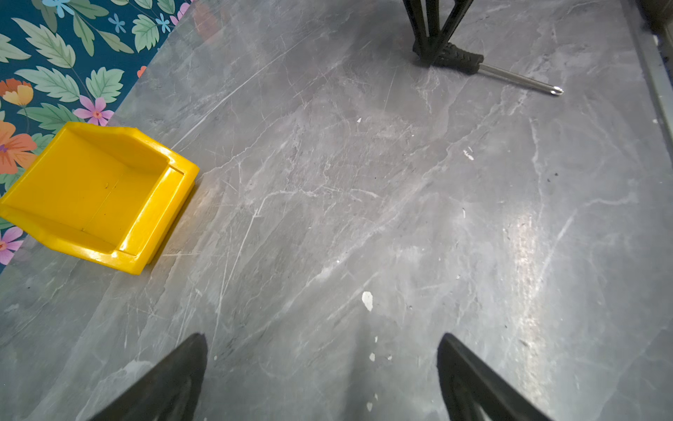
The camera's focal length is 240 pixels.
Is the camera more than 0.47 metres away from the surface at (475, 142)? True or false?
false
